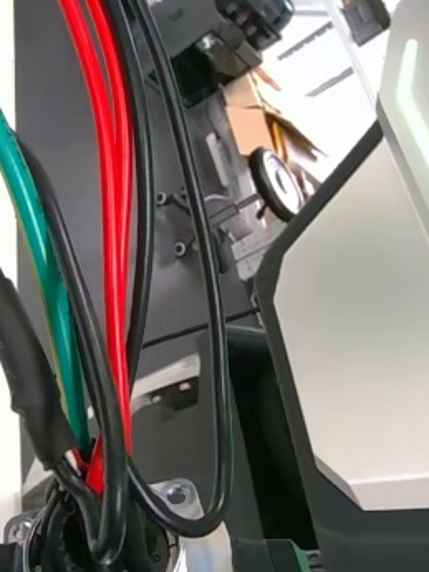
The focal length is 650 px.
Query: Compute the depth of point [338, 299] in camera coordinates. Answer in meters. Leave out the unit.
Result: 0.286
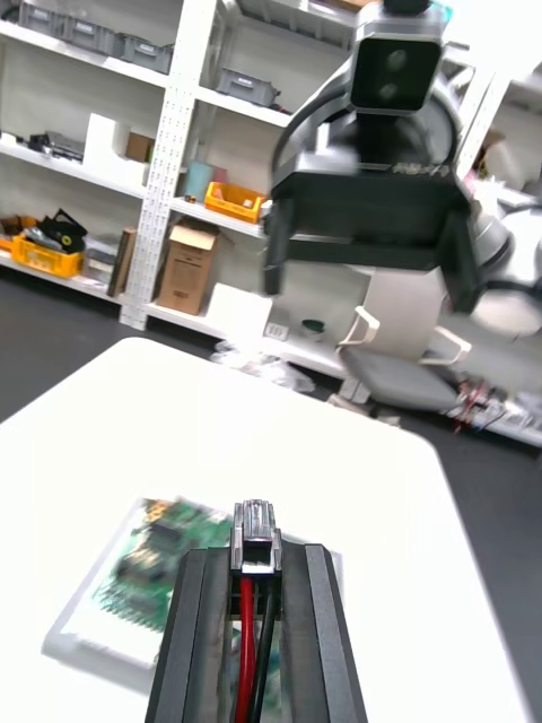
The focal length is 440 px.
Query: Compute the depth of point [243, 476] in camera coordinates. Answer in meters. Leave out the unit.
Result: 0.686
